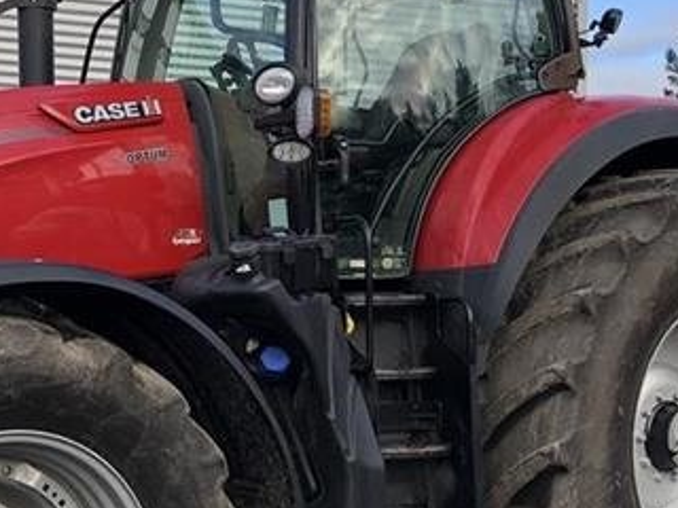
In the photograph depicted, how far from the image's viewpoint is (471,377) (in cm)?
403

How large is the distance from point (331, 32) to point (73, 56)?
4673mm

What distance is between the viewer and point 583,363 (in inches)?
160

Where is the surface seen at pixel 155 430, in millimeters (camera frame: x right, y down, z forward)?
(-437, 423, 3258)

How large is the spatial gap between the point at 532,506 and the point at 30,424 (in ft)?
5.19

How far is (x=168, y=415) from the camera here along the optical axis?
328 cm

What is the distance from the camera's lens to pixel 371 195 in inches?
170

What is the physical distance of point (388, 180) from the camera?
14.3 feet

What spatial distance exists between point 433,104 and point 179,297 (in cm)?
116

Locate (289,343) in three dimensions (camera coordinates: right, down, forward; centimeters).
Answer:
(-14, 25, 376)

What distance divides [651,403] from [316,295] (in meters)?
1.40

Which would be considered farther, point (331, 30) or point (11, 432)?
point (331, 30)

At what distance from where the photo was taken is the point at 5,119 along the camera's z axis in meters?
3.69

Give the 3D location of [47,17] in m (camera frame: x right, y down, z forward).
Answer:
(-1.08, -0.88, 5.04)

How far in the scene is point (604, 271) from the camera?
4.24 metres

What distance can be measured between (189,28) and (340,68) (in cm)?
60

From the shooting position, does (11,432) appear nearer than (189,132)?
Yes

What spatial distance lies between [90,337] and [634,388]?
69.5 inches

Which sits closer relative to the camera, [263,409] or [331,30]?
[263,409]

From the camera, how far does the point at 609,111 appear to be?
4671 millimetres

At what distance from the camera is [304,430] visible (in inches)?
148

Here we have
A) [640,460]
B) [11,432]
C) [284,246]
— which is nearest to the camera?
[11,432]

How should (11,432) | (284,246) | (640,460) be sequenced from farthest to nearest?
1. (640,460)
2. (284,246)
3. (11,432)
